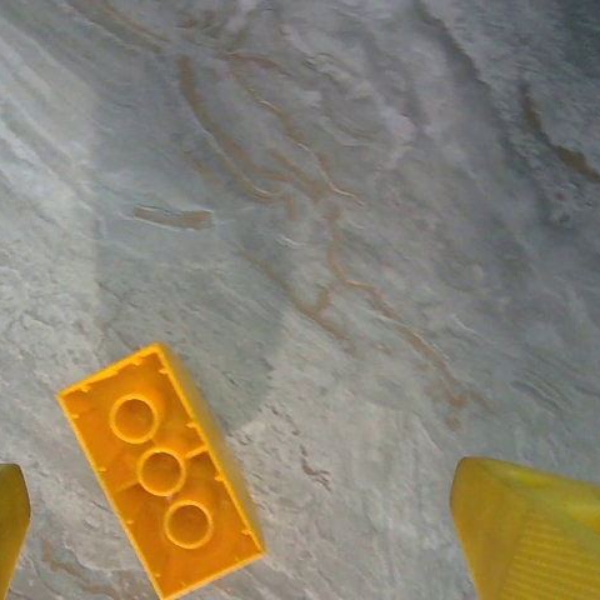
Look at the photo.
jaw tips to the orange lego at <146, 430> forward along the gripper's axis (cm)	3.7
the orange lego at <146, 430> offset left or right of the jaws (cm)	left by 2.5
